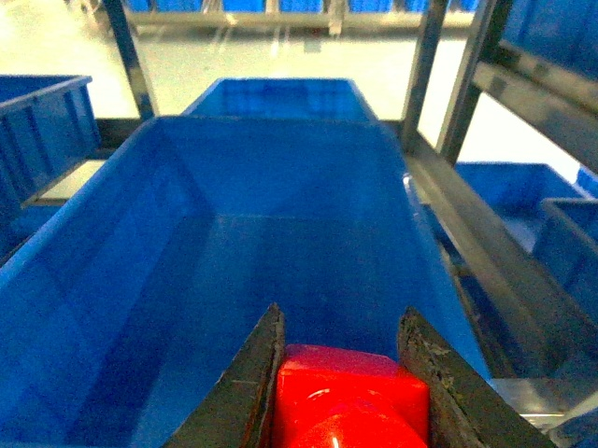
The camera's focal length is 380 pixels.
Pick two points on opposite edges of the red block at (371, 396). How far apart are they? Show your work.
Physical span ≈ 3.2 cm
Edges: (277, 396), (428, 396)
Span in pixels = 428 - 277 = 151 px
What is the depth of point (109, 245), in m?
0.389
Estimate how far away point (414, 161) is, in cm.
89.8
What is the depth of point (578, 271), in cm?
62.3
